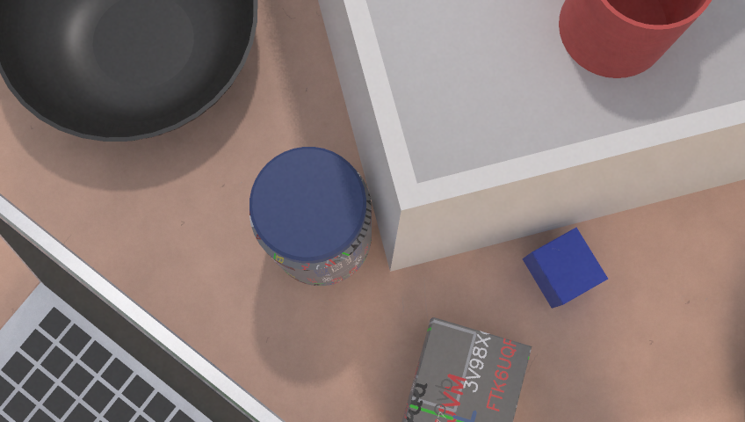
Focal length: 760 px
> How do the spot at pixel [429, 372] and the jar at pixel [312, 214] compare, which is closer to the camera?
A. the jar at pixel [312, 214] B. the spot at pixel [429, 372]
A
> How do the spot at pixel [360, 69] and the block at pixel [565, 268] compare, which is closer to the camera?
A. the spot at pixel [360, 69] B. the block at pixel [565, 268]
A
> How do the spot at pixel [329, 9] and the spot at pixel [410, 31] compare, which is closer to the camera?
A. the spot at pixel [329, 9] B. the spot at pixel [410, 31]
A
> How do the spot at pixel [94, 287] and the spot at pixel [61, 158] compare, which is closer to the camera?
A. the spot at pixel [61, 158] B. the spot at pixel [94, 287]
B
